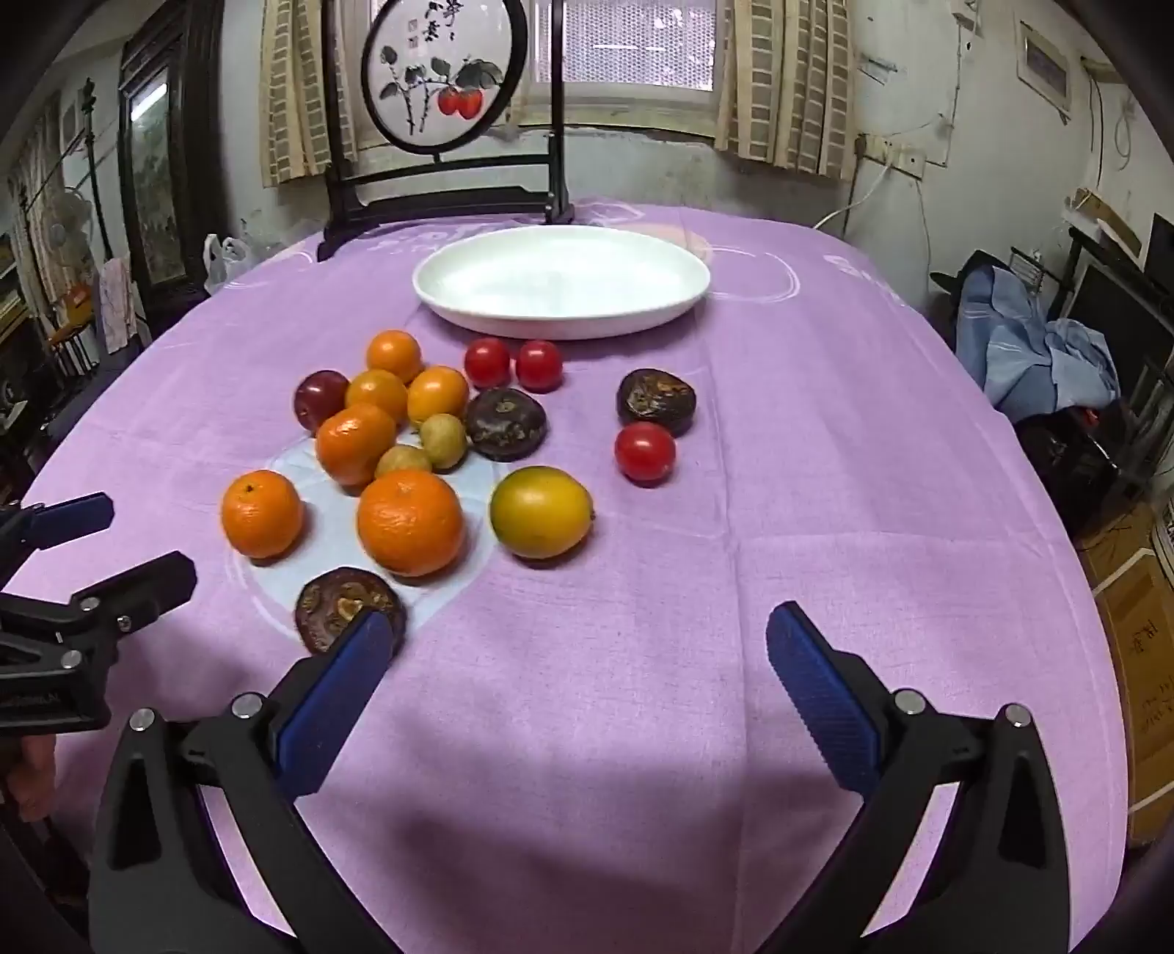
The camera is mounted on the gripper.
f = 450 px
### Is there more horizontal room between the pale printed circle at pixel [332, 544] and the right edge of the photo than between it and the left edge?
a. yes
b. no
a. yes

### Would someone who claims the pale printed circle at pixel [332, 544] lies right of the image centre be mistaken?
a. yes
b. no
a. yes

